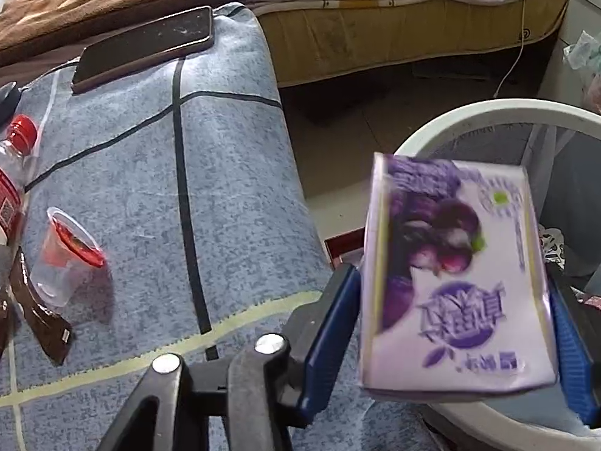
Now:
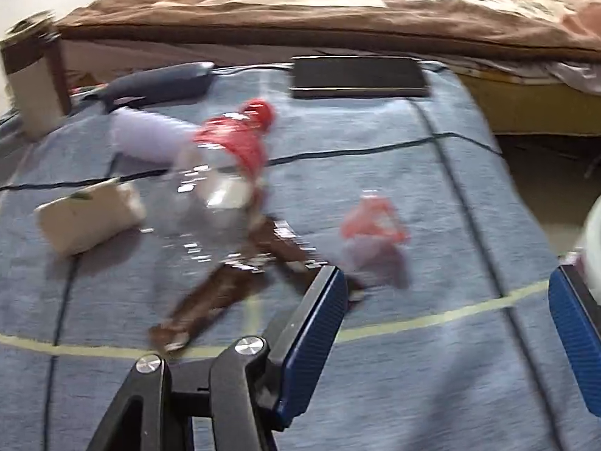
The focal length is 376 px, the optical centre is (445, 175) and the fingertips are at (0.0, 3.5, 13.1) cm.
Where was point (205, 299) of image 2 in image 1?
out of view
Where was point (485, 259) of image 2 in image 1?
[194, 272]
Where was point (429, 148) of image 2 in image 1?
[170, 119]
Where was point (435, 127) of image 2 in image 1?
[185, 88]
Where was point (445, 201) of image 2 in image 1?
[167, 192]
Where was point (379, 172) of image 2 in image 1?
[114, 167]
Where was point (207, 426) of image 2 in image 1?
out of view
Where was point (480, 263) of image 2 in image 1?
[189, 278]
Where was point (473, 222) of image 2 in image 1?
[188, 217]
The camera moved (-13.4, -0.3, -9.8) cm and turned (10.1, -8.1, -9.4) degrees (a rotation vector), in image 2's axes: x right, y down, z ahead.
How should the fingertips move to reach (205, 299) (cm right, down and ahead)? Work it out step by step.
Match in image 1: out of view, so can't triangulate
Estimated depth ≈ 18.0 cm
Right of the camera ≈ -14.2 cm
Down from the camera ≈ 7.3 cm
From the fingertips = (right, down, depth) - fingertips = (-14.2, 7.3, 18.0) - (0.0, 3.5, 13.1) = (-14.2, 3.8, 4.9) cm
If I closed now, would that point be between the fingertips? no
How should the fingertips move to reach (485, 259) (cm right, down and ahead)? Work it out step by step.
Match in image 1: (194, 272)
Lens distortion: too large to triangulate
Estimated depth ≈ 25.1 cm
Right of the camera = (x - centre x) × depth / focal length = (485 - 445) × 25.1 / 376 = 2.7 cm
Down from the camera = (y - centre y) × depth / focal length = (259 - 175) × 25.1 / 376 = 5.6 cm
From the fingertips = (right, down, depth) - fingertips = (2.7, 5.6, 25.1) - (0.0, 3.5, 13.1) = (2.7, 2.1, 12.0) cm
If I closed now, would that point be between the fingertips? no
